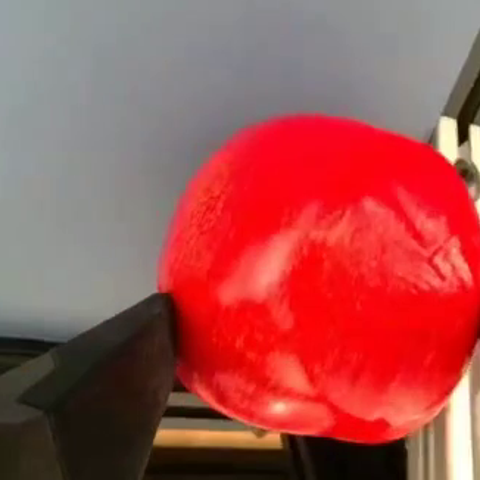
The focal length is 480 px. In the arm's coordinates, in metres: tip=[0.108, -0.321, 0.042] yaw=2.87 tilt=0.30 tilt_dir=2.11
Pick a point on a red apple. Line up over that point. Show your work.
Red apple: at (324, 276)
Where the gripper would land: (327, 315)
Error right in the image ~ -0.004 m
Error up in the image ~ 0.020 m
Image right, in the arm's axes = (cos(yaw), sin(yaw)) = (cos(2.87), sin(2.87)) = (-0.963, 0.268)
Image up, in the arm's axes = (-sin(yaw), cos(yaw)) = (-0.268, -0.963)
Move = error right * image right + error up * image up = -0.004 * (-0.963, 0.268) + 0.020 * (-0.268, -0.963) = (-0.002, -0.020) m
New position = tip + move = (0.108, -0.321) + (-0.002, -0.020) = (0.106, -0.341) m
Length of the move = sqrt((-0.002)**2 + (-0.020)**2) = 0.02010 m
Already lined up (within 0.02 m)? 0.02010 >= 0.02, so no
